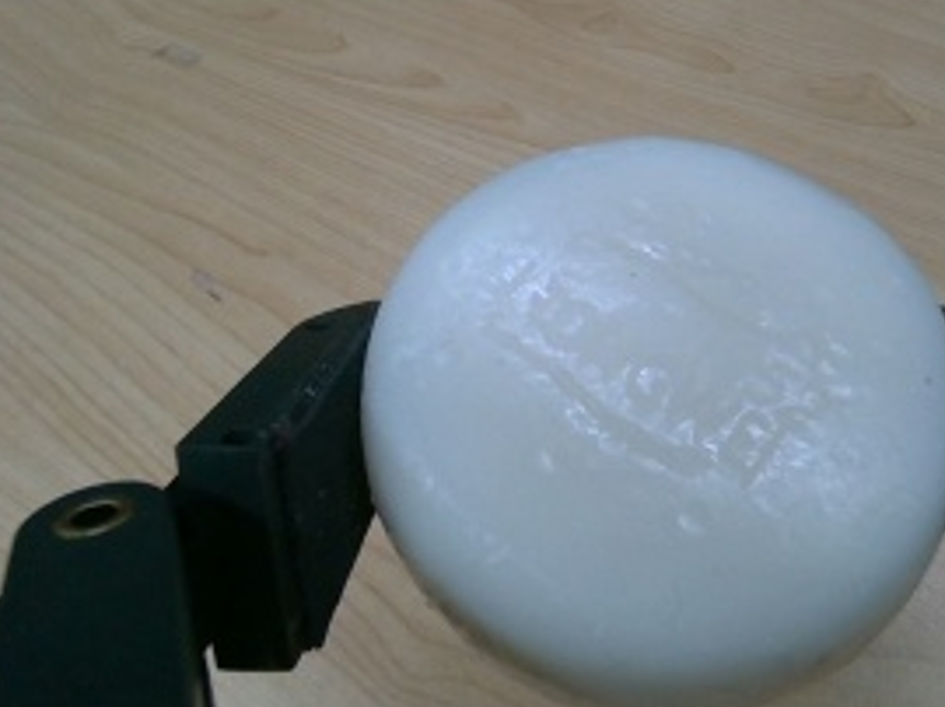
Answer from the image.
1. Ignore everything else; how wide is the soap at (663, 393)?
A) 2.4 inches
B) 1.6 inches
A) 2.4 inches
